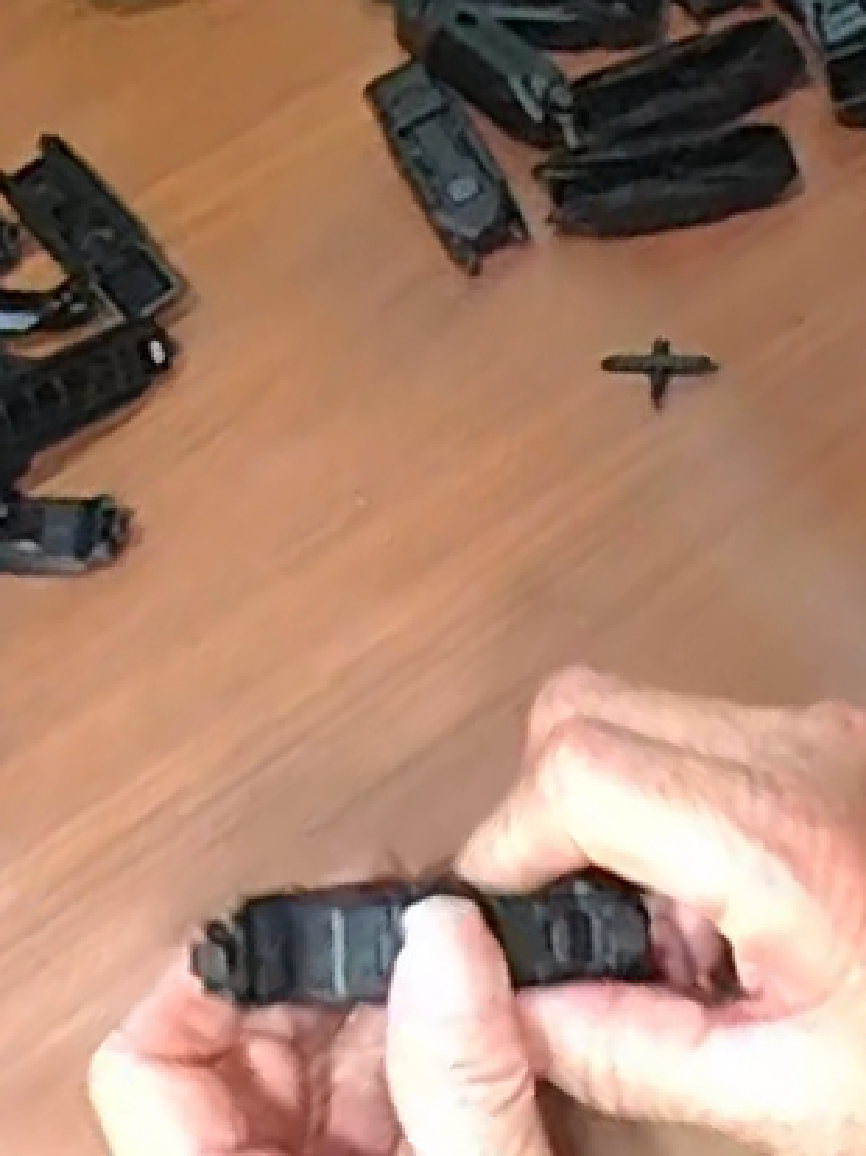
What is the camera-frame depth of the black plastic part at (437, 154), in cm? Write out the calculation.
Opposite edges: (392, 69), (496, 250)
True span across the view ~ 5.6 cm
Span in the image = sqrt((496 - 392)**2 + (250 - 69)**2) = 209 px
Focal length ~ 1570 px
Distance = focal length * true span / span in the image = 1570 * 5.6 / 209 = 42.1 cm
